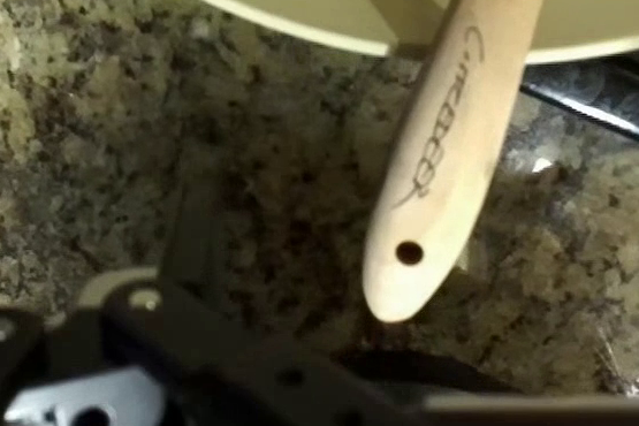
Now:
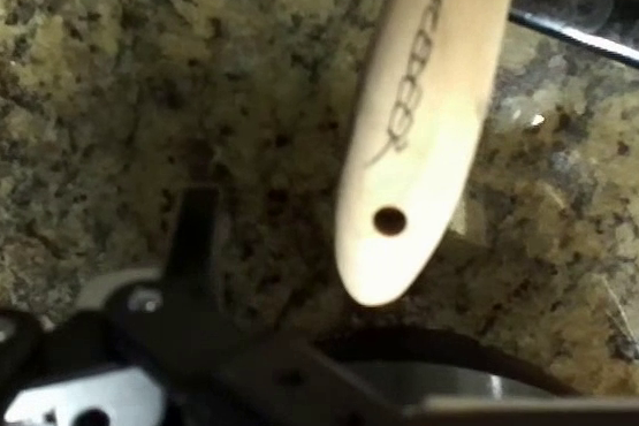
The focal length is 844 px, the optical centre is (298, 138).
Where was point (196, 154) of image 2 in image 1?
[229, 185]
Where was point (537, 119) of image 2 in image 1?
[537, 170]
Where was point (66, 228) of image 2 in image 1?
[106, 245]
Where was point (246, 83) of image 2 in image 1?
[279, 124]
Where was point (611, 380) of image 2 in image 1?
hidden
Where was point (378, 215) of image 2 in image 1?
[400, 248]
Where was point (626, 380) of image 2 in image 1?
hidden
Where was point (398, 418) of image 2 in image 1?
on the gripper
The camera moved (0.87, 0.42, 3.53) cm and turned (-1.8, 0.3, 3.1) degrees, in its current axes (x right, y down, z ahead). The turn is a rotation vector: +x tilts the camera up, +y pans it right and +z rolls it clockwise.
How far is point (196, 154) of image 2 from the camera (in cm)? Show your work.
In image 1: (229, 185)
Lens distortion: small
With the camera's turn undone = (229, 185) rotated by (1.8, -0.3, -3.1) degrees = (227, 162)
Shift in x = 227 - 196 = 31 px
Pixels from centre = 227 - 298 = -71 px
Depth = (focal length * move right - pixels from centre * move ahead) / shift = (844 * 0.87 - (-71) * 3.53) / 31 = (734.28 - (-250.63)) / 31 = 984.91 / 31 = 31.8 cm
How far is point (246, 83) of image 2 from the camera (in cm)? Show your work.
In image 1: (279, 124)
Lens distortion: small
With the camera's turn undone = (279, 124) rotated by (1.8, -0.3, -3.1) degrees = (273, 99)
Shift in x = 273 - 246 = 27 px
Pixels from centre = 273 - 298 = -25 px
Depth = (focal length * move right - pixels from centre * move ahead) / shift = (844 * 0.87 - (-25) * 3.53) / 27 = (734.28 - (-88.25)) / 27 = 822.53 / 27 = 30.5 cm
